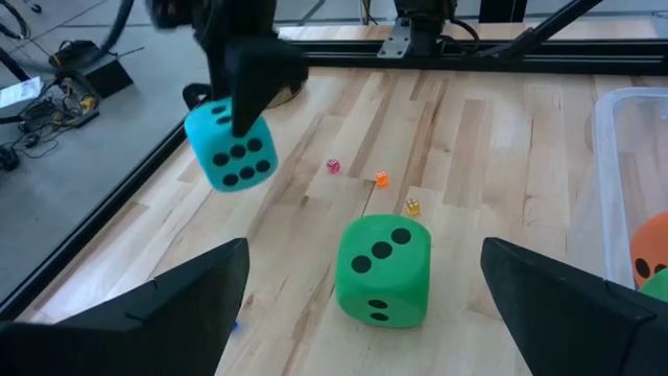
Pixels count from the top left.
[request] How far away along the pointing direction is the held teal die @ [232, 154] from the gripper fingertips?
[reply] ~24.5 cm.
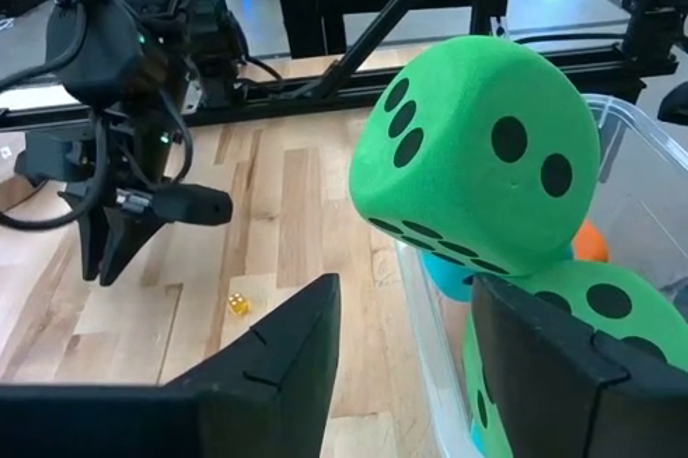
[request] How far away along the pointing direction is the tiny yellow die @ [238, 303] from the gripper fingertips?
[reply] ~24.8 cm.
